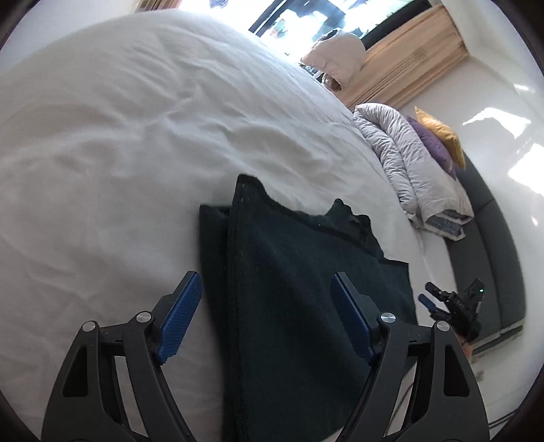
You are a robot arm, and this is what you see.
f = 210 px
nearer item, the point at (277, 60) vs the point at (204, 372) - the point at (204, 372)
the point at (341, 84) depth - 1471 millimetres
depth margin the point at (425, 152) over the point at (156, 206) - 670 millimetres
farther from camera (the point at (364, 75) vs the point at (113, 259)) - the point at (364, 75)
Euclidean distance the point at (277, 60) to the point at (113, 259) - 932 millimetres
Euclidean the point at (156, 206)–the point at (341, 84) - 1932 millimetres
distance from the point at (425, 152) to the point at (204, 372) - 1196 millimetres
